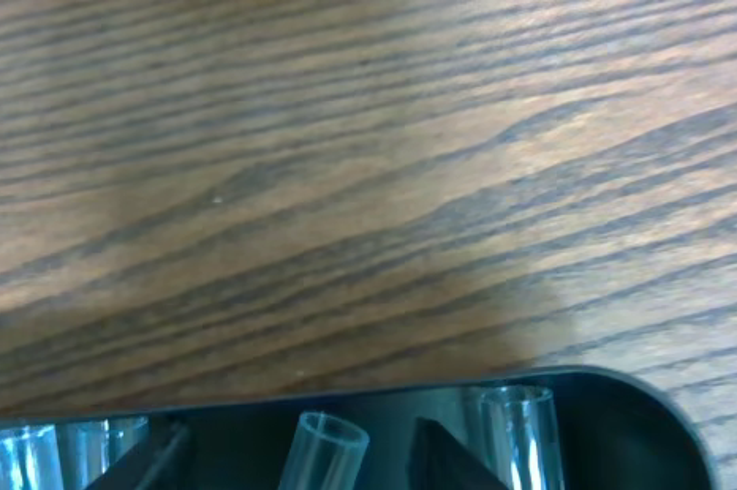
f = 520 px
Work out how far the tray at (628, 414) is from the camera's viewpoint. Give it in inches. Roughly is fine.
roughly 4 in
Does the direction the gripper faces take it within 1.4 in of the tray at (628, 414)? Write 1 for yes and 0 for no.
0
